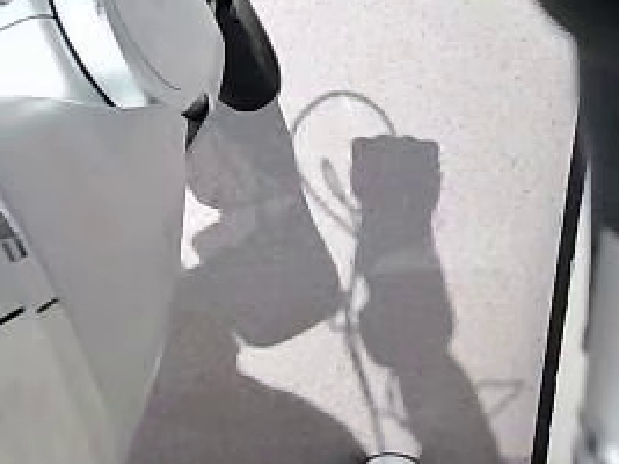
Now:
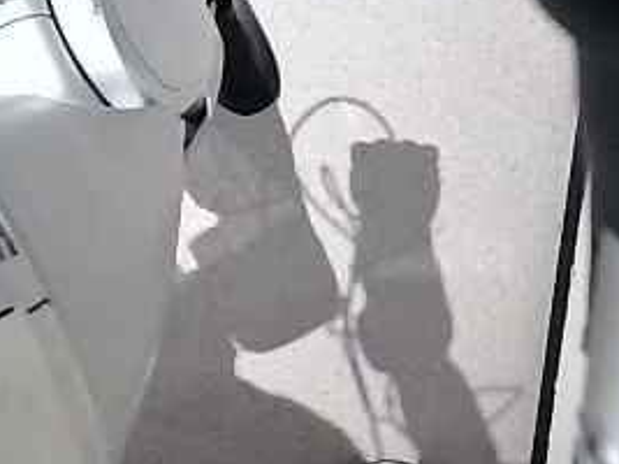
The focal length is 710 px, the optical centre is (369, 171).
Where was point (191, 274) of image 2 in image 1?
[193, 270]
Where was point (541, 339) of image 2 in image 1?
[541, 334]
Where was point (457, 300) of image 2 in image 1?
[458, 294]
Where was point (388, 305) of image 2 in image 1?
[389, 299]
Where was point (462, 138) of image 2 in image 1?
[462, 133]
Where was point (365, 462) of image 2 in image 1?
[366, 456]
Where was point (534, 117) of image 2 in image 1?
[534, 112]
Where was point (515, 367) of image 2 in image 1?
[516, 361]
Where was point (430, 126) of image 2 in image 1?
[430, 121]
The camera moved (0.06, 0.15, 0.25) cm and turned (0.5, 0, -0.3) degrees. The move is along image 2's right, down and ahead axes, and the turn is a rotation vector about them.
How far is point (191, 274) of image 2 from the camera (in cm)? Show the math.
In image 1: (193, 270)
Lens distortion: small
With the camera's turn undone = (193, 270) rotated by (-0.5, 0, 0.3) degrees = (192, 275)
Disparity in x = 192 − 191 = 1 px, too small to triangulate
Depth by eye ≈ 71.0 cm
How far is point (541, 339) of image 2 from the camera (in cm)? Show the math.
In image 1: (541, 334)
Lens distortion: small
With the camera's turn undone = (541, 334) rotated by (-0.5, 0, 0.3) degrees = (540, 341)
Disparity in y = 341 − 339 = 2 px, too small to triangulate
Depth by eye ≈ 80.0 cm
